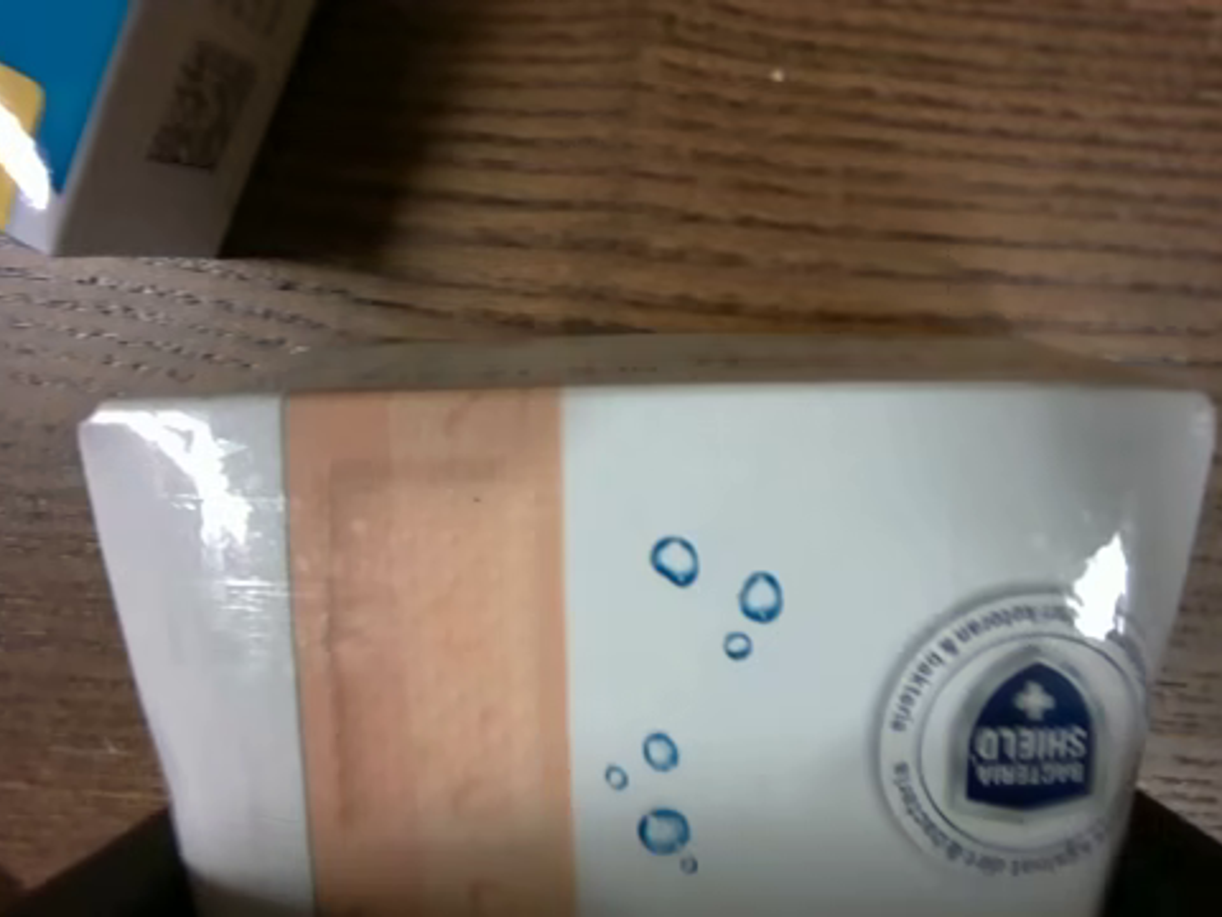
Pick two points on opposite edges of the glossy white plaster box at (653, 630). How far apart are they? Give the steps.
Actual size ≈ 7.4 cm
Edge pixels: (126, 630), (1169, 630)
Size in the image = 1169 − 126 = 1043 px
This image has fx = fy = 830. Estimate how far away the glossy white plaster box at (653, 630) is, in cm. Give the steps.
Depth = focal length × actual size ÷ size in the image = 830 × 7.4 ÷ 1043 = 5.9 cm
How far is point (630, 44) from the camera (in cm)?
8.5
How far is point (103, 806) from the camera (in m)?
0.103
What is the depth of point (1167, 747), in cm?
10.5
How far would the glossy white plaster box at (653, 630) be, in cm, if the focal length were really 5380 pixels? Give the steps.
Depth = focal length × actual size ÷ size in the image = 5380 × 7.4 ÷ 1043 = 38.2 cm
